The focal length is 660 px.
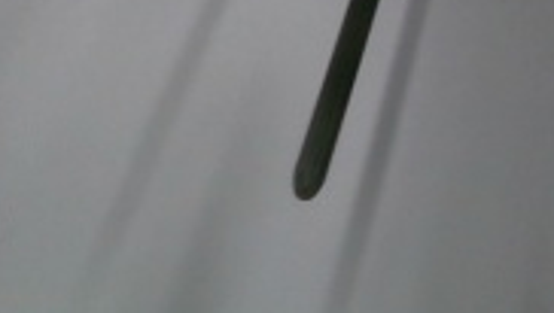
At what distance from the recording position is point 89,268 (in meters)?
0.18

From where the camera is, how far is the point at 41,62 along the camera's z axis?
199 mm

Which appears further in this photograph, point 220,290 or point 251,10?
point 251,10

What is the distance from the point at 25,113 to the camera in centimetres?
19.4

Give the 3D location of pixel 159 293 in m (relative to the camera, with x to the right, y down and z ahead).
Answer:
(-0.032, 0.037, 0.183)

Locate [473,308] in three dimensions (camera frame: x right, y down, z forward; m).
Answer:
(0.052, 0.040, 0.188)

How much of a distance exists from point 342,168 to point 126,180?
2.47 inches

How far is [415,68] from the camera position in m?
0.20

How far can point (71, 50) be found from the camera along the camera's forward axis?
7.89 inches

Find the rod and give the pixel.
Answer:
[360,10]

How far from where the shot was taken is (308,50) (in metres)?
0.20

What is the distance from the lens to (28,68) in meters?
0.20

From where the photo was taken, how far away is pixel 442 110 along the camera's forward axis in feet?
0.66

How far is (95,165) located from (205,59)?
46 millimetres

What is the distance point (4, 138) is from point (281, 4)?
9.5 cm

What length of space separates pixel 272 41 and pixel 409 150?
0.05 m
